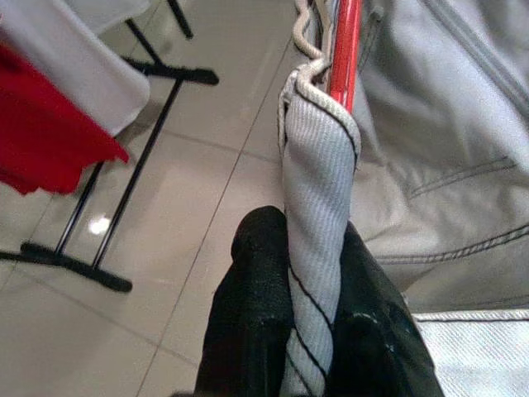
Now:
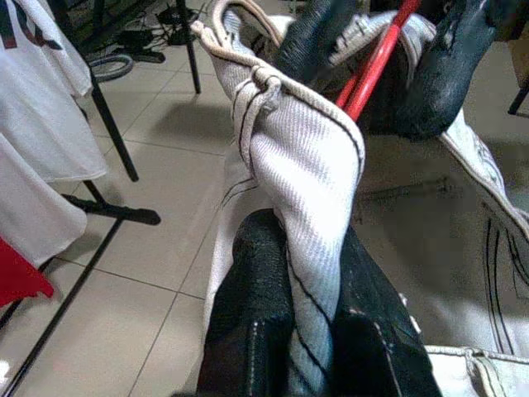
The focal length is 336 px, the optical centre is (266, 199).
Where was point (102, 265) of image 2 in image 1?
[167, 127]
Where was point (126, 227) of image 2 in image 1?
[186, 88]
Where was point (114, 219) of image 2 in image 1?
[173, 80]
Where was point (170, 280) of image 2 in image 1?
[233, 141]
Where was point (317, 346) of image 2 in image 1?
moved
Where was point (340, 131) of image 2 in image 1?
moved
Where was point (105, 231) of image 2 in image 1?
[166, 94]
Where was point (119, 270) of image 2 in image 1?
[184, 131]
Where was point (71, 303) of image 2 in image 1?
[145, 162]
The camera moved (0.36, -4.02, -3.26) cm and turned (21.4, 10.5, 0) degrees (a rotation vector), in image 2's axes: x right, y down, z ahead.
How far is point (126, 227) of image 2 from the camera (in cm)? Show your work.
Match in image 1: (186, 88)
Lens distortion: small
With the camera's turn undone = (186, 88) rotated by (-21.4, -10.5, 0) degrees = (123, 215)
Shift in y = 215 - 227 = -12 px
Pixels from centre = 215 - 199 = 16 px
Depth = (focal length × move down - pixels from centre × move ahead) / shift = (336 × (-4.02) - 16 × (-3.26)) / (-12) = (-1350.72 - (-52.16)) / (-12) = -1298.56 / (-12) = 108.2 cm
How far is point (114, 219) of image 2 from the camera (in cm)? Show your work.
Match in image 1: (173, 80)
Lens distortion: small
With the camera's turn undone = (173, 80) rotated by (-21.4, -10.5, 0) degrees = (110, 207)
Shift in y = 207 - 219 = -12 px
Pixels from centre = 207 - 199 = 8 px
Depth = (focal length × move down - pixels from centre × move ahead) / shift = (336 × (-4.02) - 8 × (-3.26)) / (-12) = (-1350.72 - (-26.08)) / (-12) = -1324.64 / (-12) = 110.4 cm
